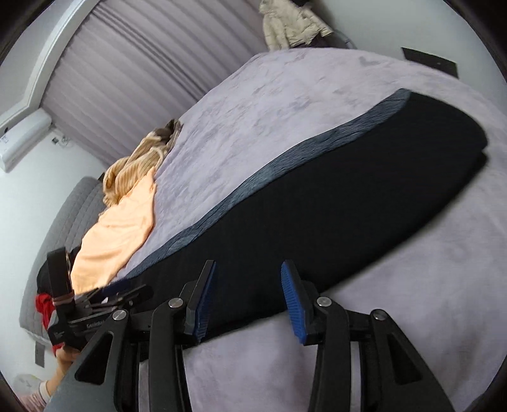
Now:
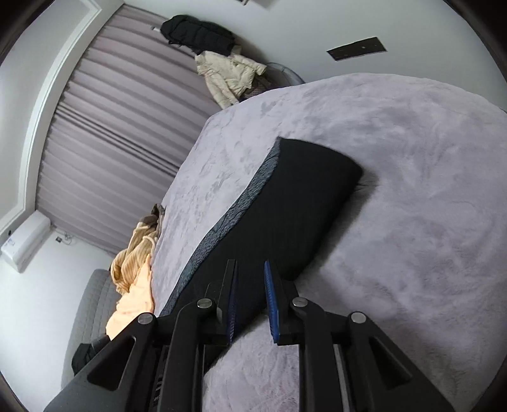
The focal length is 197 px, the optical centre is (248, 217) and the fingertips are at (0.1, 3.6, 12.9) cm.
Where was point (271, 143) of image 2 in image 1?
[386, 91]
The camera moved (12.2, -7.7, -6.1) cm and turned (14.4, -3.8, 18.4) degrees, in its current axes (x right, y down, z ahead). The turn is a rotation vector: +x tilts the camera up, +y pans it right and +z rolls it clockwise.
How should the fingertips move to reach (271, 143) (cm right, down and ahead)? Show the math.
Match in image 1: (386, 91)
Lens distortion: too large to triangulate
Depth by eye ≈ 29.9 cm
Right of the camera ≈ 3.7 cm
Down from the camera ≈ -12.0 cm
From the fingertips = (right, down, depth) − fingertips = (3.7, -12.0, 29.9) − (0.1, 3.6, 12.9) = (3.6, -15.6, 17.0) cm
Is that point where the fingertips would close? no
